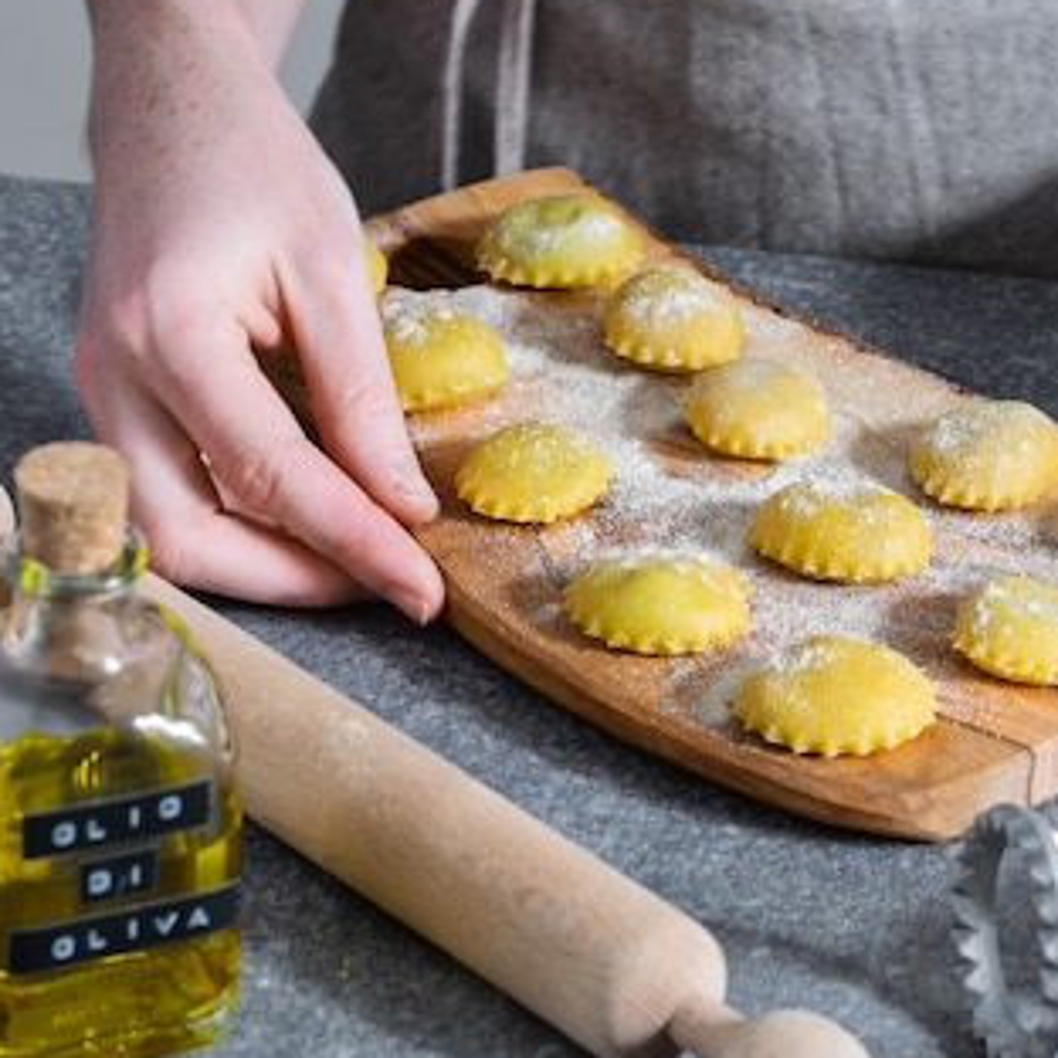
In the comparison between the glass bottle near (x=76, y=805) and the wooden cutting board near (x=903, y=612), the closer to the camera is the glass bottle.
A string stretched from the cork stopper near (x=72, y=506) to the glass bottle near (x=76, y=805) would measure 8.2 cm.
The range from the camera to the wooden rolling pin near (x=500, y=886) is 111.3 cm.
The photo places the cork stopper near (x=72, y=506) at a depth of 101.9 cm.
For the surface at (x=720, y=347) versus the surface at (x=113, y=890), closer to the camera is the surface at (x=113, y=890).
